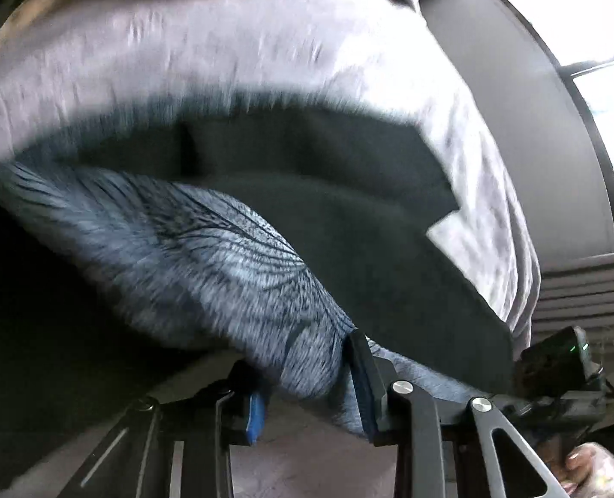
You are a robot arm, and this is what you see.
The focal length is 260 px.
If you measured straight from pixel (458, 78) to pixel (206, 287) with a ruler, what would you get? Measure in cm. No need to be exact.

56 cm

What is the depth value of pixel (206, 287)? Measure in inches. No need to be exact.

4 in

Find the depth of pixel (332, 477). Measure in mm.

148 mm

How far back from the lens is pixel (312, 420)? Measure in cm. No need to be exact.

16 cm

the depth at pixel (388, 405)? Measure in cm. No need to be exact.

7 cm

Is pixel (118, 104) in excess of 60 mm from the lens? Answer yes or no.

Yes

